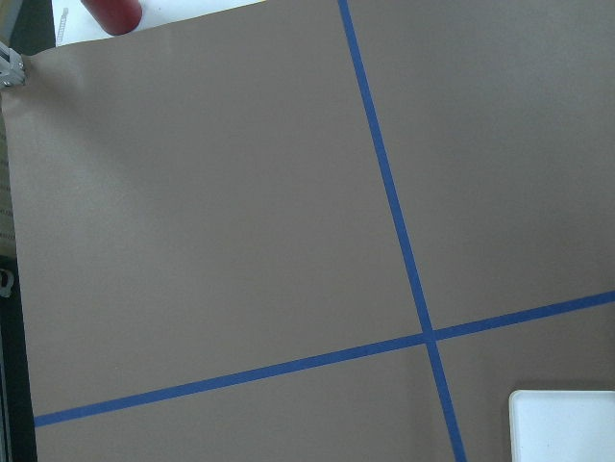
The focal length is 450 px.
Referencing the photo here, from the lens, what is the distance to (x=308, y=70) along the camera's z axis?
50.0cm

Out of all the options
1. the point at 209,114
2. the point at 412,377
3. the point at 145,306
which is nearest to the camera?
the point at 412,377

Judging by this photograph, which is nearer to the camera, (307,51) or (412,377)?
(412,377)

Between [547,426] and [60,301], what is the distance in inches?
19.40

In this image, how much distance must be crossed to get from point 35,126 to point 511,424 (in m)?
0.59

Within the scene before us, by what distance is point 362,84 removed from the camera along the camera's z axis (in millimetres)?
492

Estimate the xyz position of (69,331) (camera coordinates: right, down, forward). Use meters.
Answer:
(-0.244, 0.100, 0.458)

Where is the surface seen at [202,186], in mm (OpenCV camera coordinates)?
(-114, -51, 481)

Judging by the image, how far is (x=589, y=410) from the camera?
1.343 ft

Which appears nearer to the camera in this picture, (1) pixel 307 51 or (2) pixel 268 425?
(2) pixel 268 425

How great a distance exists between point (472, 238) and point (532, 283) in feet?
0.23

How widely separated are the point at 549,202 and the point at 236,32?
1.274 feet

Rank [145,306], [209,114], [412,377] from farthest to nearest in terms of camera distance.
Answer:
[209,114] > [145,306] > [412,377]

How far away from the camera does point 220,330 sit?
45.0 centimetres

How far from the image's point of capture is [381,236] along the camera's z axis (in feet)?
1.50

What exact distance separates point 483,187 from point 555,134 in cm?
9.6

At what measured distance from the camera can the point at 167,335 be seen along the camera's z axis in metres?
0.45

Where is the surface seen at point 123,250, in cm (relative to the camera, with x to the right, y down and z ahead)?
(-19.5, 1.8, 47.2)

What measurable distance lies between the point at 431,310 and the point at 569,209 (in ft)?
0.57

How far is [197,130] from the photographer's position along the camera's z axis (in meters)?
0.49

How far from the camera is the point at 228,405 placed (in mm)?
435

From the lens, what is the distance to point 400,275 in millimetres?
448

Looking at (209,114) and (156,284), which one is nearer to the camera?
(156,284)
